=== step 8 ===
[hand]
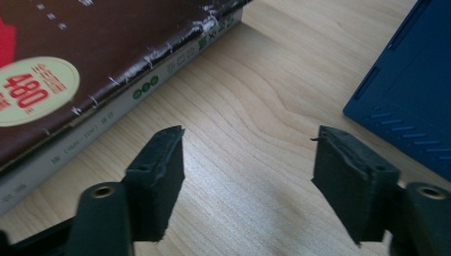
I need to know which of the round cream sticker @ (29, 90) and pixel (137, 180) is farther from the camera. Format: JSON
{"value": "round cream sticker @ (29, 90)"}
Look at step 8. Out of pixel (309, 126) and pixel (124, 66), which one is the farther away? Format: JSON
{"value": "pixel (309, 126)"}
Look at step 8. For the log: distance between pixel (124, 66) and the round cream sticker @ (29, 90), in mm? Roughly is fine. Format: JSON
{"value_mm": 45}
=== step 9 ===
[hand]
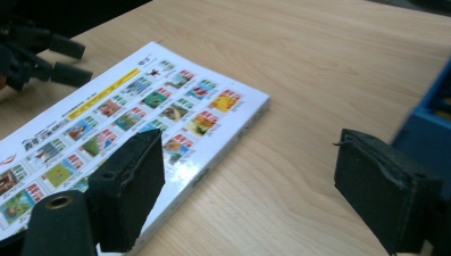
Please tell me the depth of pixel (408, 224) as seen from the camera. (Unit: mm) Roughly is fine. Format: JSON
{"value_mm": 61}
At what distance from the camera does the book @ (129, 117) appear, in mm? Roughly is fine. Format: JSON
{"value_mm": 249}
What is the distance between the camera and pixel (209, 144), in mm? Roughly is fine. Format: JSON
{"value_mm": 216}
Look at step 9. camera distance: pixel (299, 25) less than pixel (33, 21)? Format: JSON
{"value": true}
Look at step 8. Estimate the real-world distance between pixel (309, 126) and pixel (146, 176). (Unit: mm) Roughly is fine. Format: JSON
{"value_mm": 114}
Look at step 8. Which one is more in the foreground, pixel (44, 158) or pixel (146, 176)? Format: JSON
{"value": "pixel (146, 176)"}
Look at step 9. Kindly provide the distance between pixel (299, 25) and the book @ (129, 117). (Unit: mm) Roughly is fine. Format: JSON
{"value_mm": 278}
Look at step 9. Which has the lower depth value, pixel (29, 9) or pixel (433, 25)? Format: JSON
{"value": "pixel (433, 25)"}
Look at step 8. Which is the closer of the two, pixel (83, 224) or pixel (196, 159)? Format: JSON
{"value": "pixel (83, 224)"}
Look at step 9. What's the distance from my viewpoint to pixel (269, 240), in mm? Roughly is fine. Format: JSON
{"value_mm": 175}
